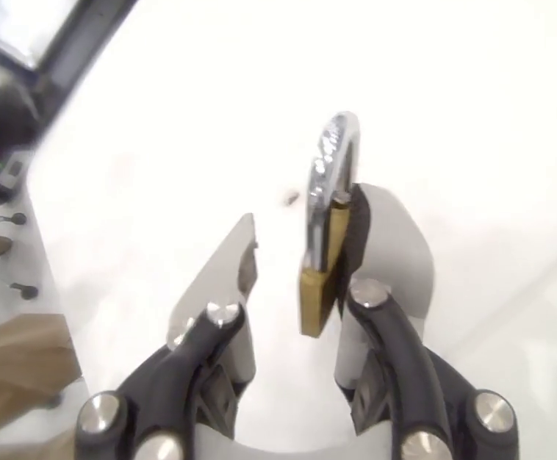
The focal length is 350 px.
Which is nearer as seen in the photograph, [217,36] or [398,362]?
[398,362]

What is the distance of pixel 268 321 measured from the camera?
7.46 inches

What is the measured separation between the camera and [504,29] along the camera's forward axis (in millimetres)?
159

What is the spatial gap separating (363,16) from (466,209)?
0.465 ft

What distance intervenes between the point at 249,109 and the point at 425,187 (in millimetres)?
137

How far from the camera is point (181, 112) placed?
0.289m

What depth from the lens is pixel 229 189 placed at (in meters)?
0.232

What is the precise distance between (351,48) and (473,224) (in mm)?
132

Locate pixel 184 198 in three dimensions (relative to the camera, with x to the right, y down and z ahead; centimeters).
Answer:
(-6.7, -2.2, 25.4)

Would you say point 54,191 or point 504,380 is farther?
point 54,191

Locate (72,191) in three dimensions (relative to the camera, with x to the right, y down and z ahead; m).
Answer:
(-0.200, -0.037, 0.350)

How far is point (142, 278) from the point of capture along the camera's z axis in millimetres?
255

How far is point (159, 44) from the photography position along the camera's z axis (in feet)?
1.135

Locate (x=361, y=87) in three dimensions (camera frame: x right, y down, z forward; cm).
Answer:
(4.7, -8.1, 19.8)

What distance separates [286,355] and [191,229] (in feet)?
0.357

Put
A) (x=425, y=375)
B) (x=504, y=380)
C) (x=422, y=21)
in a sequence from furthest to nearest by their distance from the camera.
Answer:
(x=422, y=21), (x=504, y=380), (x=425, y=375)

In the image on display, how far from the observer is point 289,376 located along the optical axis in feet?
0.573

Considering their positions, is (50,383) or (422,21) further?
(50,383)

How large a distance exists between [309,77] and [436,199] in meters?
0.118

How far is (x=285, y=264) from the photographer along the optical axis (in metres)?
0.194

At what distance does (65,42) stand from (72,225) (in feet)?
3.405

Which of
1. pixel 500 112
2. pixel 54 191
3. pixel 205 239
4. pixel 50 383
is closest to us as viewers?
pixel 500 112

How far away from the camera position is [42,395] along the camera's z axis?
707 mm
